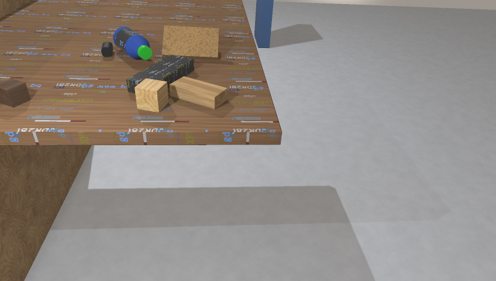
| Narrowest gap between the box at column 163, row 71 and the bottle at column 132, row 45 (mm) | 42 |
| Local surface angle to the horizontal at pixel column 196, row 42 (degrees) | 48 |
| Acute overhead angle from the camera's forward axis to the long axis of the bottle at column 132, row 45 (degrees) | 40 |
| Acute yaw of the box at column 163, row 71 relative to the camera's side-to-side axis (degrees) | 68 |
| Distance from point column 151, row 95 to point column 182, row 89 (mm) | 69 |
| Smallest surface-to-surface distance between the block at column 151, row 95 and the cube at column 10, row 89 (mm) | 201 |
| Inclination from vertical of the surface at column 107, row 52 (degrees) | 0 |
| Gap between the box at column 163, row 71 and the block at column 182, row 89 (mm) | 22 |
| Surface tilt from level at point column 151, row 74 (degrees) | 0 |
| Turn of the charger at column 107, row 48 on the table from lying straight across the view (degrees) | 75 |
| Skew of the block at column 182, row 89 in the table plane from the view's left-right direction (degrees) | 27 |
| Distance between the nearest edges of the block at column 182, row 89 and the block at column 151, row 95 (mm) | 22 |
